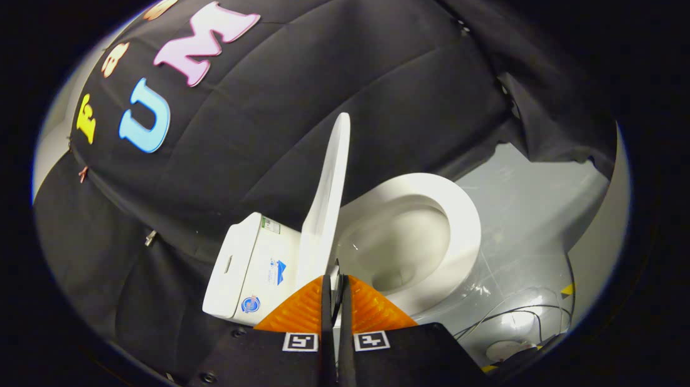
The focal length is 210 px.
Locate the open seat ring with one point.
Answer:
[464,227]

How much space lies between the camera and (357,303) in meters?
0.100

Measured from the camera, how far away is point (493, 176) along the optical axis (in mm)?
689

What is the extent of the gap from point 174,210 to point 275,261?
724 millimetres

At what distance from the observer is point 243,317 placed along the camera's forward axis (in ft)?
1.110

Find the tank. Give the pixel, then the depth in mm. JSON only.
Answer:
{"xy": [244, 268], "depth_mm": 430}

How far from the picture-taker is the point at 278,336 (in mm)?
63

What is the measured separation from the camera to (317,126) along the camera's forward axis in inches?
25.49

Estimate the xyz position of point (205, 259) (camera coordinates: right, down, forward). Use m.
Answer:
(-0.869, 0.474, 1.010)

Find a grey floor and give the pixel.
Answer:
(530, 208)

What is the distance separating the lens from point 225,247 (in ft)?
1.838

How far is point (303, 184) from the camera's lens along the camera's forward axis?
79.1 cm

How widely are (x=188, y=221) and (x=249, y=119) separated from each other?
27.89 inches

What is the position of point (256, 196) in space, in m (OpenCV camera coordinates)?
(-0.365, 0.012, 0.794)

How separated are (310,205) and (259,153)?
1.095 feet

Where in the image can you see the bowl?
(404,246)

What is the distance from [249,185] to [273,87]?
1.449ft

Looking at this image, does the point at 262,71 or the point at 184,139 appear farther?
the point at 184,139

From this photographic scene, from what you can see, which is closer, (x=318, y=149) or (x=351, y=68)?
(x=351, y=68)

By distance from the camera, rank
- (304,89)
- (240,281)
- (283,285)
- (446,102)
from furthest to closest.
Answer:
(446,102)
(304,89)
(283,285)
(240,281)

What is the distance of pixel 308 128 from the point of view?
647 millimetres
